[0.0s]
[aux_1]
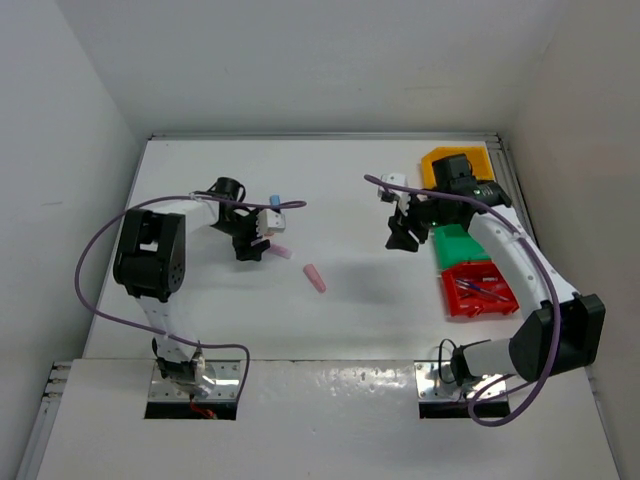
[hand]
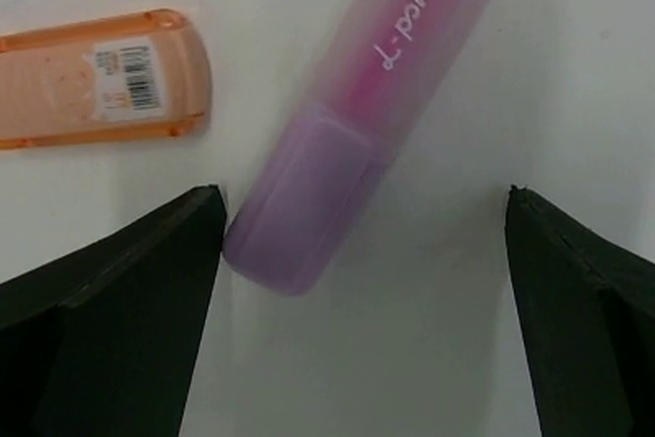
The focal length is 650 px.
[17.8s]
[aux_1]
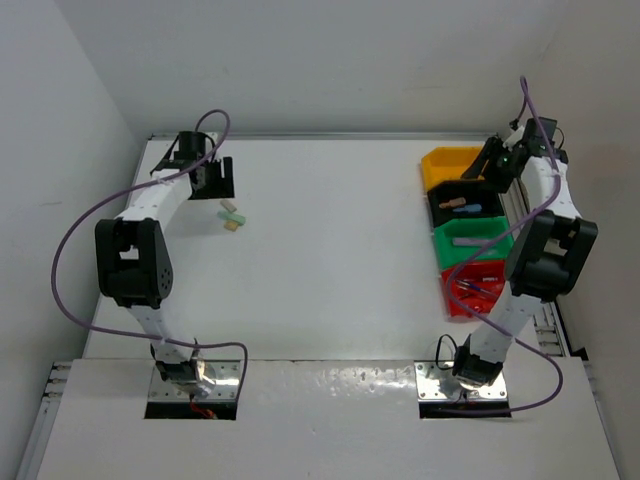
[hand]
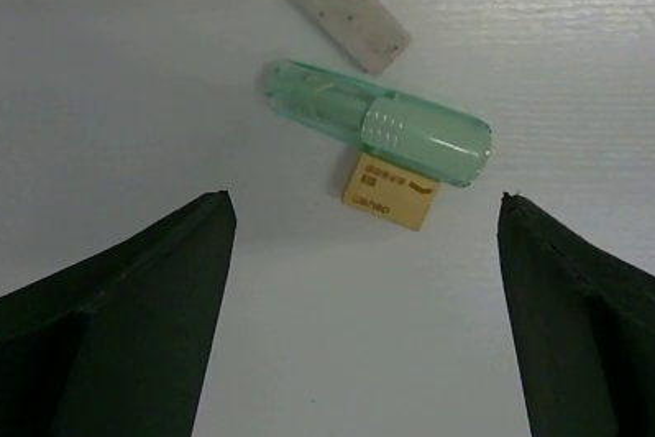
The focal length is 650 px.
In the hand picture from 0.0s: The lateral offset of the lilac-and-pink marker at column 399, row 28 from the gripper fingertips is 0.009 m right.
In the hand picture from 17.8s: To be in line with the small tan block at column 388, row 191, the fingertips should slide 0.007 m right.
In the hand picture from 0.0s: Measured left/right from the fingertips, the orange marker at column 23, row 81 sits 0.070 m left.
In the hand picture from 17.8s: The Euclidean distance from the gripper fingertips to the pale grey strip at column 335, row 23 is 0.096 m.
